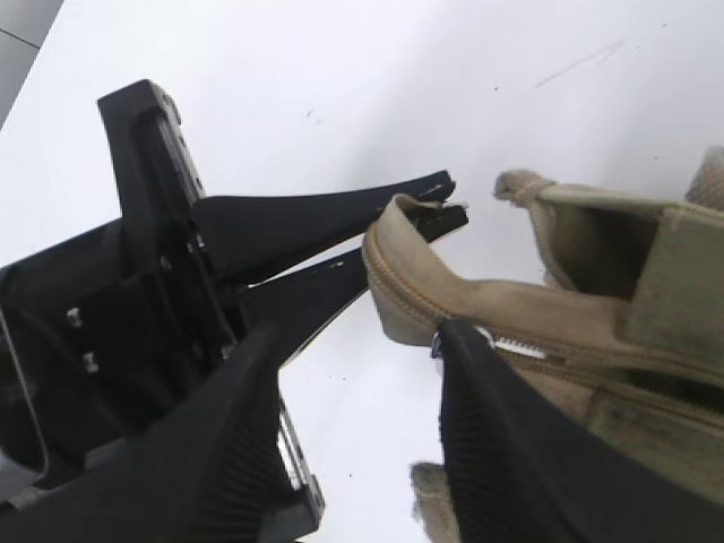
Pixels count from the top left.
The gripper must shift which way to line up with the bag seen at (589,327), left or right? Right.
